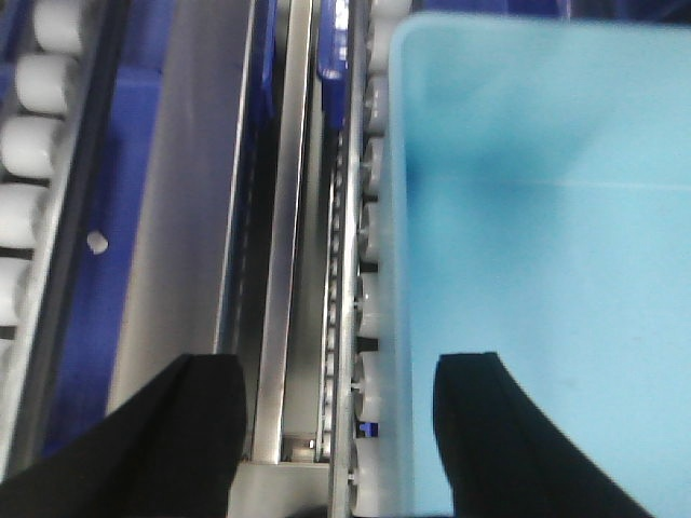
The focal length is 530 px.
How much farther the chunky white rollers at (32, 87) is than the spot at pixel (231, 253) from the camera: 3.8 centimetres.
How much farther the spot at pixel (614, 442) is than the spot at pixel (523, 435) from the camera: 15.4 centimetres.
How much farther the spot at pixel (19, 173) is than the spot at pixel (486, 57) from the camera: 5.5 centimetres.
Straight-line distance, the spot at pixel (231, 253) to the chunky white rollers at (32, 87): 13.4 centimetres.
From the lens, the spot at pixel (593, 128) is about 23.3 centimetres away.
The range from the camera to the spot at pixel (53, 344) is 24.0 centimetres.
